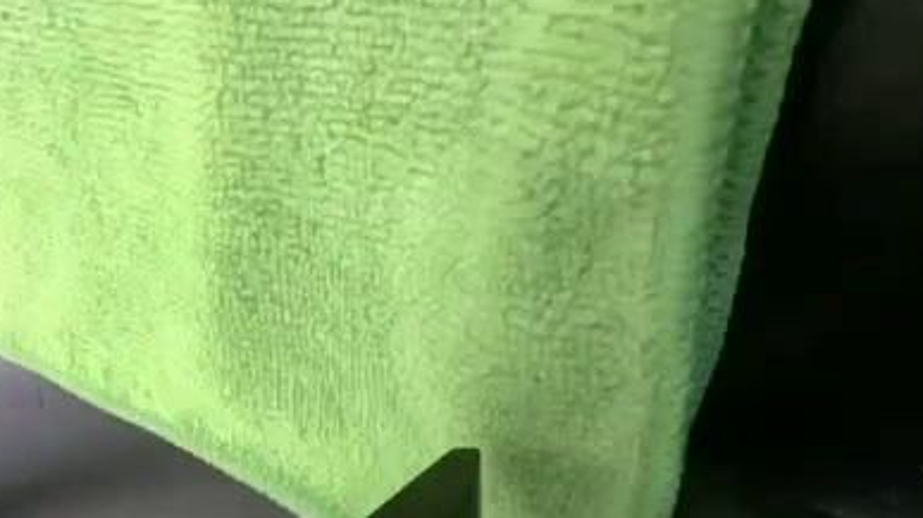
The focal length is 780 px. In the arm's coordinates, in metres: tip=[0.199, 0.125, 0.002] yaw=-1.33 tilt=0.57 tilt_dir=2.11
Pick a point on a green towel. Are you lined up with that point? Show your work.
Green towel: pixel (294, 165)
Spot straight below the gripper: (577, 477)
Offset right in the image ≈ -0.051 m
Offset up in the image ≈ 0.036 m
Image right, in the arm's axes = (cos(yaw), sin(yaw)) = (cos(-1.33), sin(-1.33)) = (0.238, -0.971)
Image up, in the arm's axes = (-sin(yaw), cos(yaw)) = (0.971, 0.238)
Move = offset right × image right + offset up × image up = -0.051 × (0.238, -0.971) + 0.036 × (0.971, 0.238) = (0.023, 0.058) m
Target = tip + move = (0.199, 0.125) + (0.023, 0.058) = (0.222, 0.183) m
Length of the move = √(0.023² + 0.058²) = 0.062 m
Lined up (within 0.02 m)? 0.062 ≥ 0.02, so no
